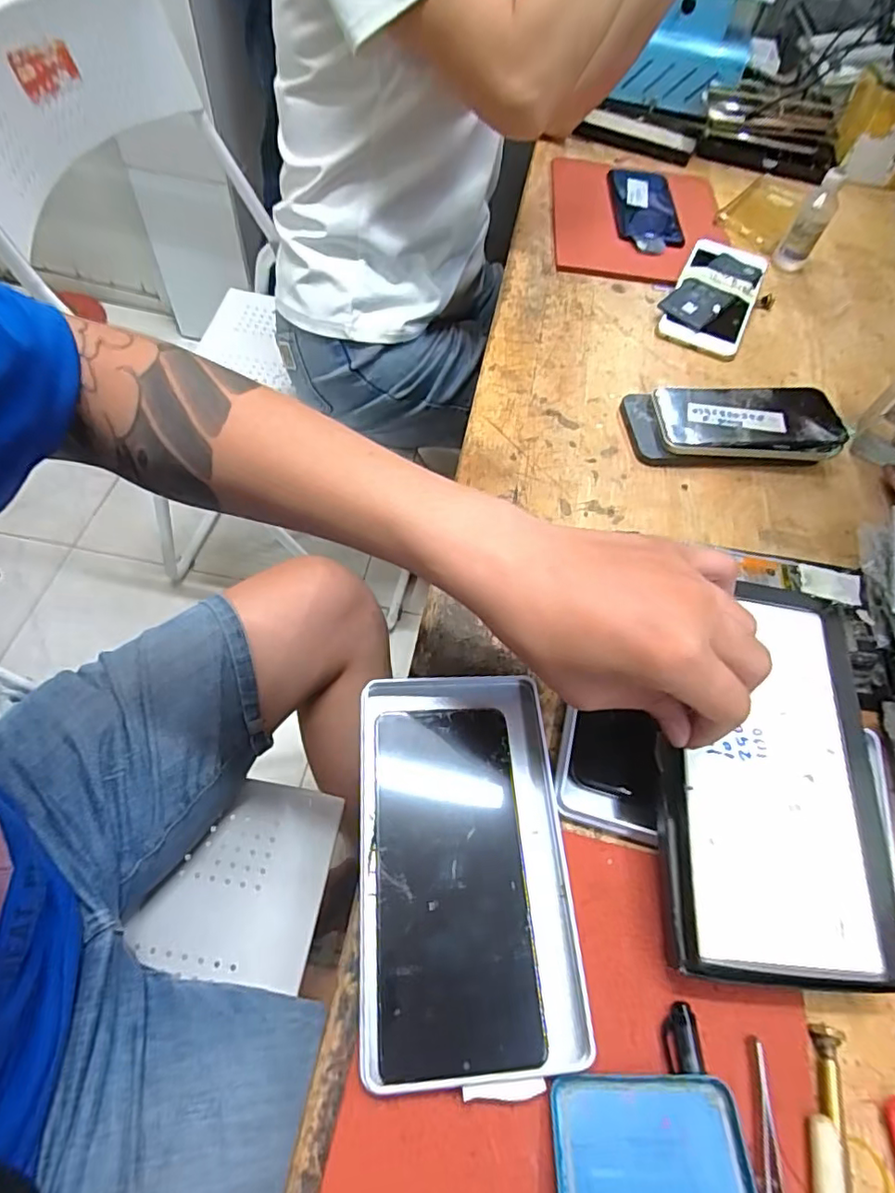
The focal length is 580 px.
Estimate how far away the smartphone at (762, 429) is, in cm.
47.1
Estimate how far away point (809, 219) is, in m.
0.584
